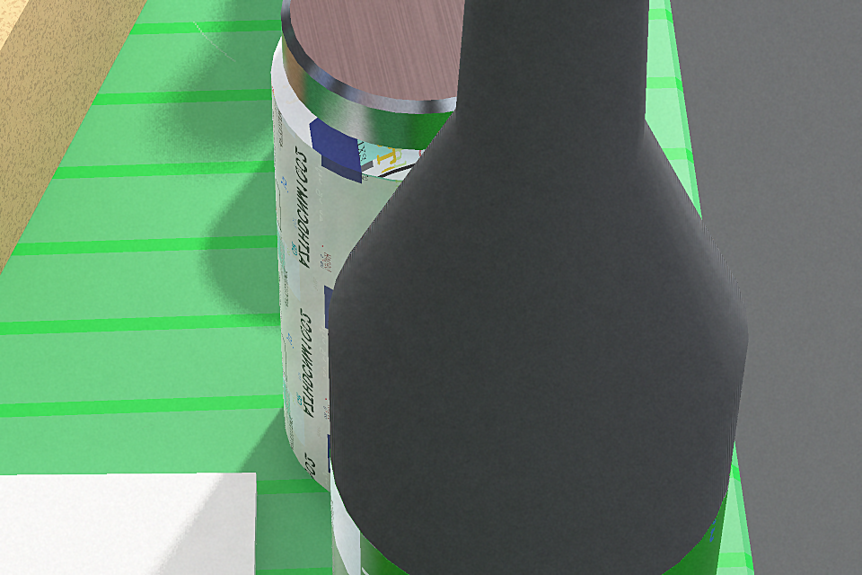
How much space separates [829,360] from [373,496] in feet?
4.304

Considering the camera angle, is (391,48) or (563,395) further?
(391,48)

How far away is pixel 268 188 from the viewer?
2.738ft

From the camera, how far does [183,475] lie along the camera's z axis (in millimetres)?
761

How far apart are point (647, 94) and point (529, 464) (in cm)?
33.7

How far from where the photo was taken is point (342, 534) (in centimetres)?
58.8

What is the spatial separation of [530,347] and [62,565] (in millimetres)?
248

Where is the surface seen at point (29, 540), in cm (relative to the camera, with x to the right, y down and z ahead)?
(-9.7, 6.1, 74.8)

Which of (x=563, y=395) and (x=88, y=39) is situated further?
(x=88, y=39)

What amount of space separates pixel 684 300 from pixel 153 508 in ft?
0.824

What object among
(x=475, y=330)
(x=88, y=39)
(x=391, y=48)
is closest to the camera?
(x=475, y=330)

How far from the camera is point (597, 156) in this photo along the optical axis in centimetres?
50.8

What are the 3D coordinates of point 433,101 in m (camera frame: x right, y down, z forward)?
(0.000, -0.039, 0.653)

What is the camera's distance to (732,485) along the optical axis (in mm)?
771

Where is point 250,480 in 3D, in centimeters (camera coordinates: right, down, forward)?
(-4.4, 4.7, 76.1)

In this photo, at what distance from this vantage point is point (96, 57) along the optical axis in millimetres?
847

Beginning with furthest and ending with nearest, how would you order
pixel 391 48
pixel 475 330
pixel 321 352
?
1. pixel 321 352
2. pixel 391 48
3. pixel 475 330

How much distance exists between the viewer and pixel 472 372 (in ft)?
1.739

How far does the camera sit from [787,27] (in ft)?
6.672

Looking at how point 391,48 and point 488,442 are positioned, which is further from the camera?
point 391,48

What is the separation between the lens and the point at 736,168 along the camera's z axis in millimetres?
1951

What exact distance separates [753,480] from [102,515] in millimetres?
1074

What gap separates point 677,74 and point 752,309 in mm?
1021
